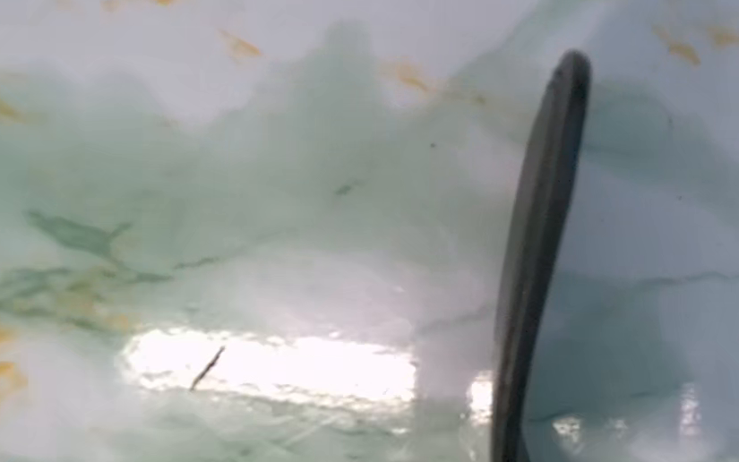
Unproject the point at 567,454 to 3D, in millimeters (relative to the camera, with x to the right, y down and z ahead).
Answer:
(38, 40, 108)

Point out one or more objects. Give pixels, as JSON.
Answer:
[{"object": "belt", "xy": [510, 402]}]

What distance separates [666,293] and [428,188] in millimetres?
45

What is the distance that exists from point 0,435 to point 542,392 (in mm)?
102

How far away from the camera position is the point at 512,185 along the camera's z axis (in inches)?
3.90

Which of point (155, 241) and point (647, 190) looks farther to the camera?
point (155, 241)

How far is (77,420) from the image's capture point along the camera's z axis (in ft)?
0.422

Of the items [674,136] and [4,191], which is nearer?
[674,136]

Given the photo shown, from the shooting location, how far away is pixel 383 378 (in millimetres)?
113

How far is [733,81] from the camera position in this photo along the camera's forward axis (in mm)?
87

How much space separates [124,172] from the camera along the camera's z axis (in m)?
0.114

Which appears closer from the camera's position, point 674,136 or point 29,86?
point 674,136

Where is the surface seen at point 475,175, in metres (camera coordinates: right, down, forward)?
(0.018, -0.009, 0.100)

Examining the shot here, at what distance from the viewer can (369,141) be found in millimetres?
103

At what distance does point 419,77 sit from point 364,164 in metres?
0.016

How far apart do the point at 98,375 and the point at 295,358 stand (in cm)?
3.6

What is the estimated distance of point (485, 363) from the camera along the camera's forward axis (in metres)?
0.107

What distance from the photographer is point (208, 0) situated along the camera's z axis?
0.344ft
